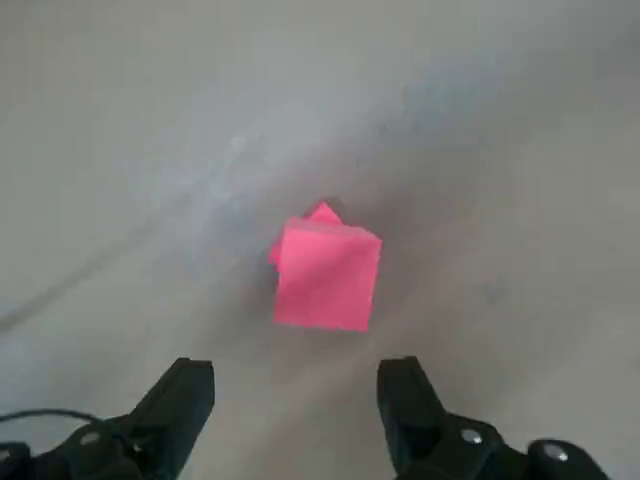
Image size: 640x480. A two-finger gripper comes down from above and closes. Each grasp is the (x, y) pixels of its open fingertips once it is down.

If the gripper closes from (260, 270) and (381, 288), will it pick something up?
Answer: Yes

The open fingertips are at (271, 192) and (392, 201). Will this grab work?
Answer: No

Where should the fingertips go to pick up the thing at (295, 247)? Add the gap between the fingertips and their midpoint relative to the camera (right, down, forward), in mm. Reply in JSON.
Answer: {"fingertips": [[263, 263], [380, 276]], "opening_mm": 82, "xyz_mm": [0, 18, 268]}

